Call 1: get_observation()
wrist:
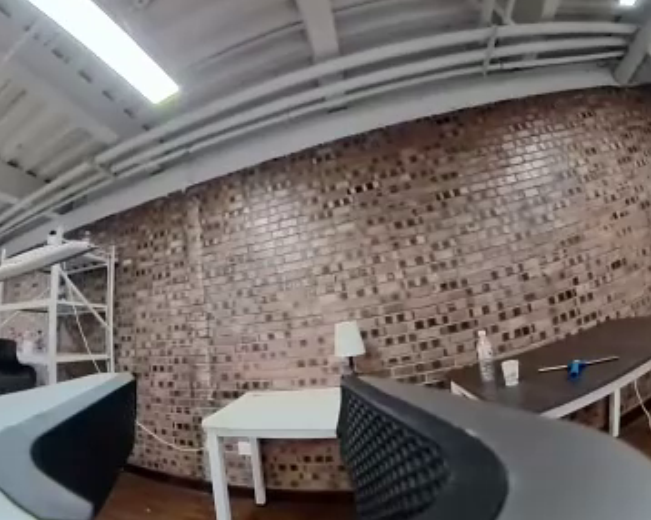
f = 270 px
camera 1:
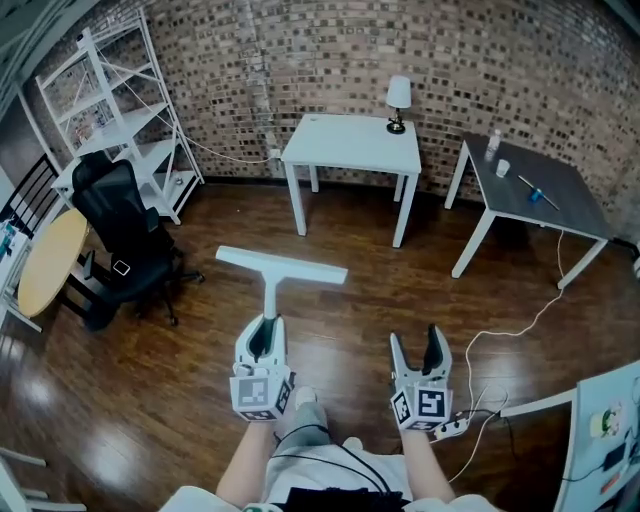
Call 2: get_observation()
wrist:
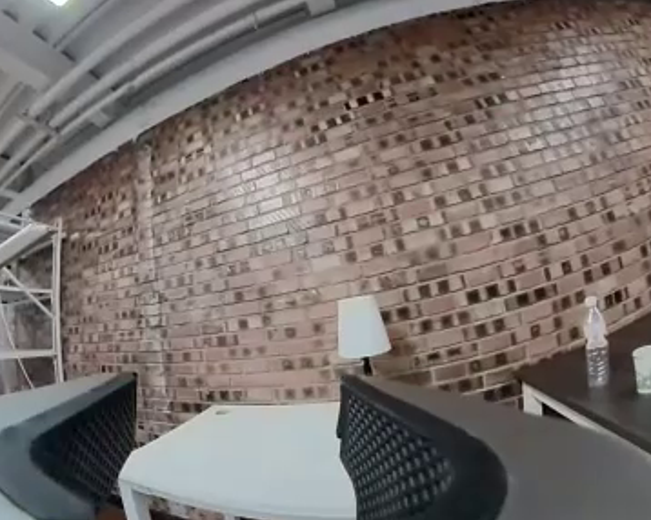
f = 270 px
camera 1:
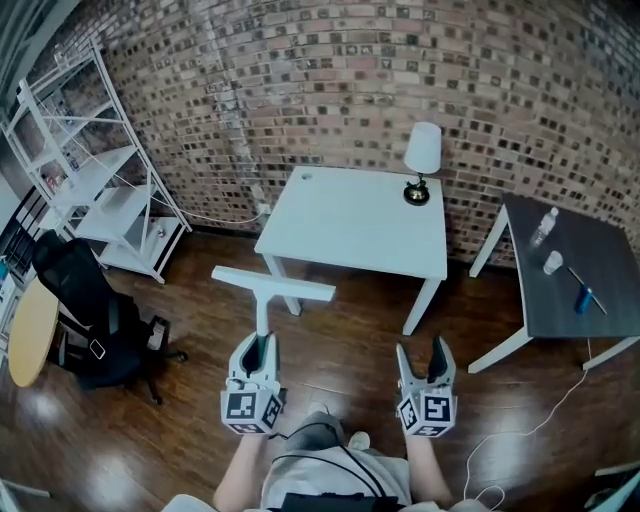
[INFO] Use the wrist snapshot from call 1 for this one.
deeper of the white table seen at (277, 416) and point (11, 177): point (11, 177)
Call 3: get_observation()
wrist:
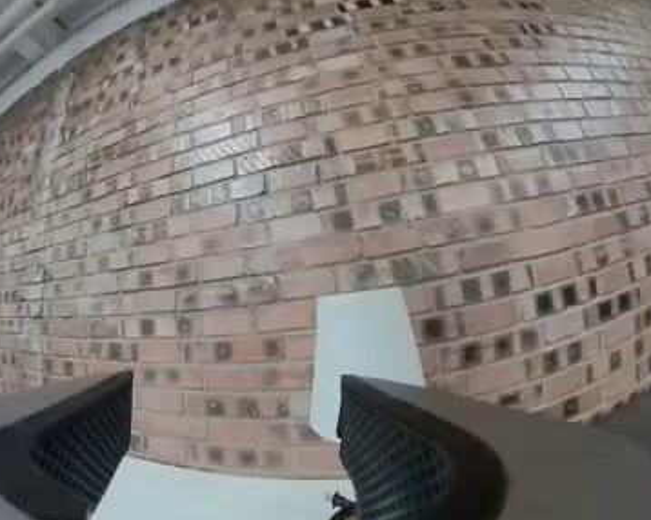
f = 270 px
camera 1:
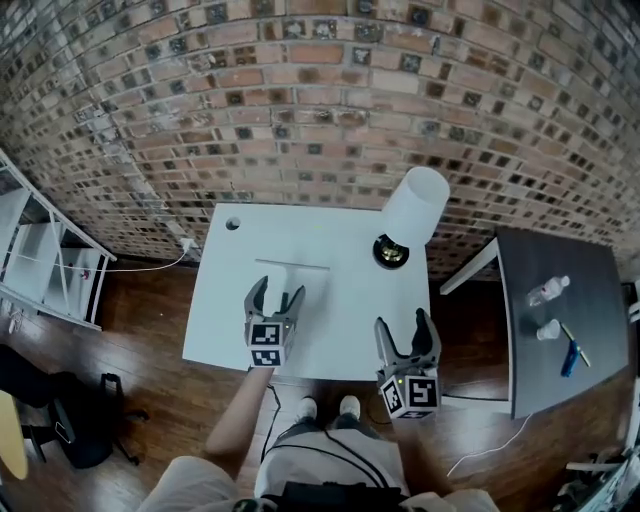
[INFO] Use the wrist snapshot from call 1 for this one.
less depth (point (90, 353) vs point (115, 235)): point (90, 353)
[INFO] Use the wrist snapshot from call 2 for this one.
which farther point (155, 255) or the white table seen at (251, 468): point (155, 255)
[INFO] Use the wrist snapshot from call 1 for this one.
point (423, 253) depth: 175 centimeters
